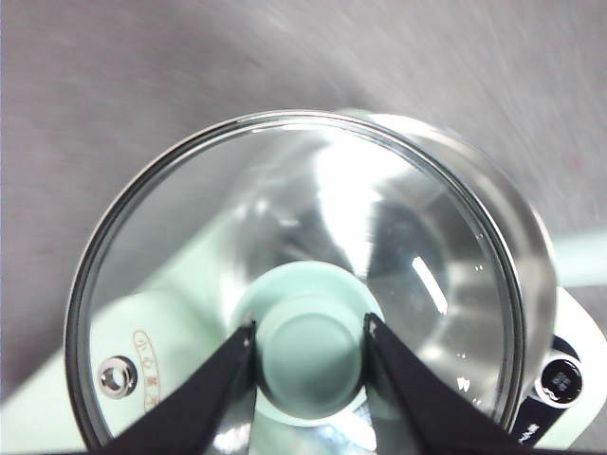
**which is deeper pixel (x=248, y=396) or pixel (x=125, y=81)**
Pixel (x=125, y=81)

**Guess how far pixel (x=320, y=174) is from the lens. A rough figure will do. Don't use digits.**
One hundred fifty-five millimetres

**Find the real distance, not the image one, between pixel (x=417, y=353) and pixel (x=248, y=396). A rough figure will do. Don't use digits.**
Seventy-one millimetres

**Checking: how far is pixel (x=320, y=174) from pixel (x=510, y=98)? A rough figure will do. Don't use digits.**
Two hundred seventy-two millimetres

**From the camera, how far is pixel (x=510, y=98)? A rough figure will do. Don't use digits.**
Three hundred fifty-five millimetres

